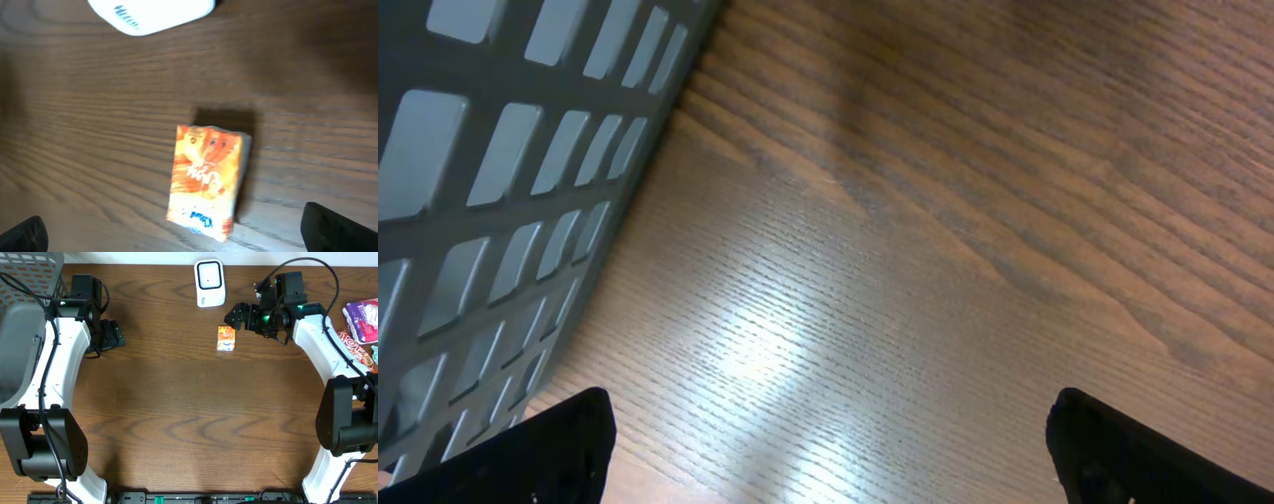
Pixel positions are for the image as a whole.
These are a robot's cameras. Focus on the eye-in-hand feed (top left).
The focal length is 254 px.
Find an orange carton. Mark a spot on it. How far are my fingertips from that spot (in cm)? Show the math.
Where the fingertips would meet: at (165, 232), depth: about 9.5 cm
Orange carton: at (208, 181), depth: about 17.3 cm
Ahead = object depth - fingertip depth = 17.3 - 9.5 = 7.8 cm
Right of the fingertips: about 2.9 cm
Down from the fingertips: about -0.6 cm
Total distance = sqrt(ahead^2 + right^2 + down^2) = sqrt(7.8^2 + 2.9^2 + (-0.6)^2) = 8.3 cm
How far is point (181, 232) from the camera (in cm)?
21.8
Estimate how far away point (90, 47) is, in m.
0.27
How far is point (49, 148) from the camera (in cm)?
31.8
